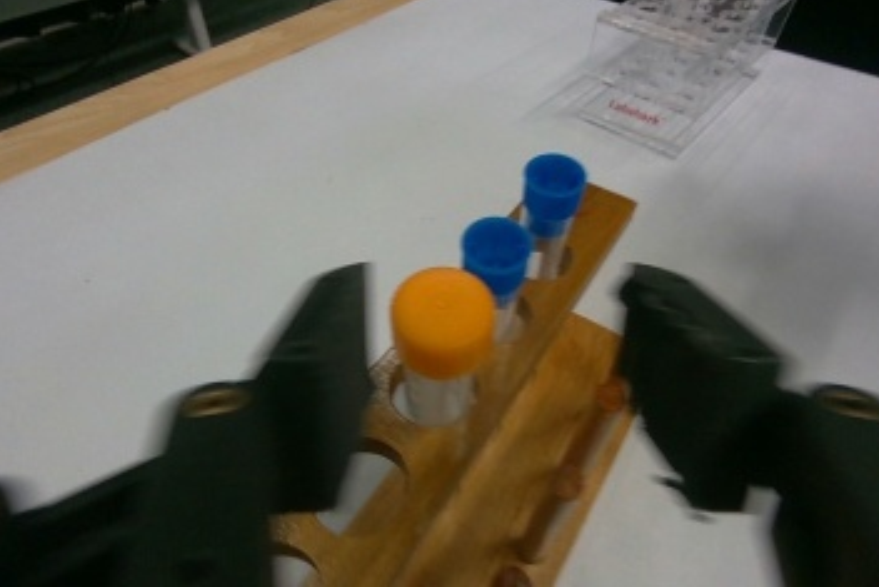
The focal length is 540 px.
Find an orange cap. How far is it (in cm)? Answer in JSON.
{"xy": [440, 303], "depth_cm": 10.6}
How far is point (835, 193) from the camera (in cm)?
34.0
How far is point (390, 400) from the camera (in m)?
0.137
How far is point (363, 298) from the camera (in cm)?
9.6
